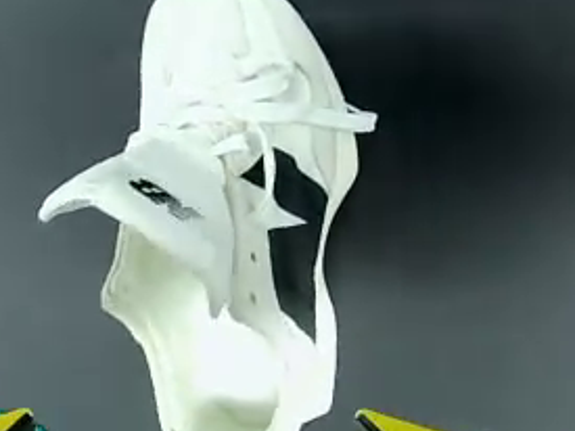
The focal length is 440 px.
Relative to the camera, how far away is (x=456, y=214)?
0.800 ft

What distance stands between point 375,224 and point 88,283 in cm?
21.7

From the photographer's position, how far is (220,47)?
19.4cm

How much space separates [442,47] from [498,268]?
0.130 metres

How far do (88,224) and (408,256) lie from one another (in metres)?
0.226

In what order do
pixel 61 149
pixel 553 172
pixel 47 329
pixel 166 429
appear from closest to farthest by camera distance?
pixel 166 429 < pixel 553 172 < pixel 61 149 < pixel 47 329

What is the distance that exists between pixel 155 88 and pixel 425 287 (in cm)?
18.6

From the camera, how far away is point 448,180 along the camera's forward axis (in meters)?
0.242

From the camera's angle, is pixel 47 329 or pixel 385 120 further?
pixel 47 329

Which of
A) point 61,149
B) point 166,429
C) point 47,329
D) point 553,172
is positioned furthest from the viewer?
point 47,329

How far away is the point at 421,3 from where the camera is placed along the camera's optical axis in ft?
0.758

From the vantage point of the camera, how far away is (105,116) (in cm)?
29.0

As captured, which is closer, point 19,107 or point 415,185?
point 415,185

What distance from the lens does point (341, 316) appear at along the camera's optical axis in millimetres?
268

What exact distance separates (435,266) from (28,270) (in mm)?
321

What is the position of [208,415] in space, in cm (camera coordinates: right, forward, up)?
(-3.9, 21.1, -10.4)

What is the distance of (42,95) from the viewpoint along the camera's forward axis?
30.2 cm

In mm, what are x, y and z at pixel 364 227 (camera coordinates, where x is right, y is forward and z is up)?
(46, 258, -6)

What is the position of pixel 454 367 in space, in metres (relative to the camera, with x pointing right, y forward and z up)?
(0.109, 0.253, -0.091)

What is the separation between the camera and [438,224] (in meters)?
0.247

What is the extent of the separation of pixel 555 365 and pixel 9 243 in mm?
437

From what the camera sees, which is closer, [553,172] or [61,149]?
[553,172]

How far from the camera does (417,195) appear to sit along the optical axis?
248 mm
